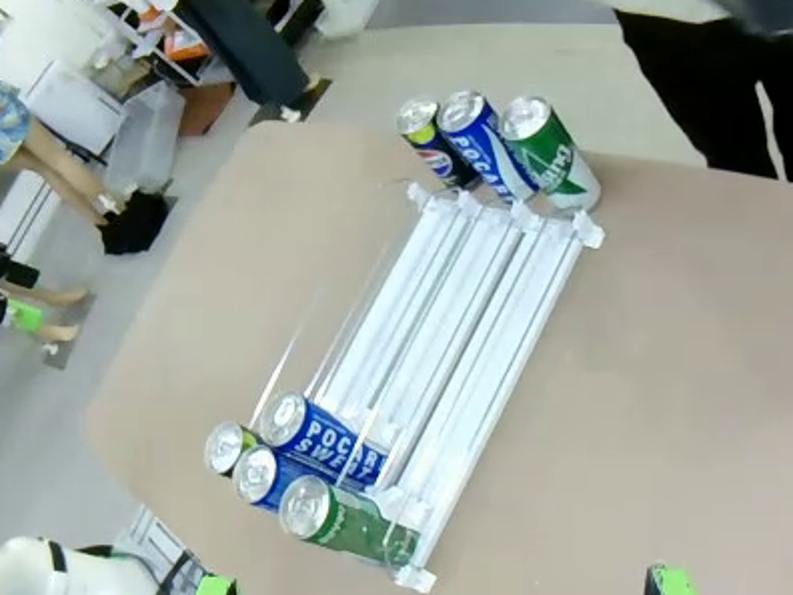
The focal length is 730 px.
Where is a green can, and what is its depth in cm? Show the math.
Location: (335, 519)
Edge pixels: (337, 550), (360, 496)
Size in pixels = √((360 - 337)² + (550 - 496)²) = 59 px
Actual size ≈ 4.7 cm
Distance from the camera = focal length × actual size / size in pixels = 730 × 4.7 / 59 = 58.2 cm
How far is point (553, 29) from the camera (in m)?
2.204
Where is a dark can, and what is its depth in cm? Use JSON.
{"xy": [415, 121], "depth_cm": 73.0}
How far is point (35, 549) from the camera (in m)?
0.872
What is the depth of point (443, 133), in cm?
68.0
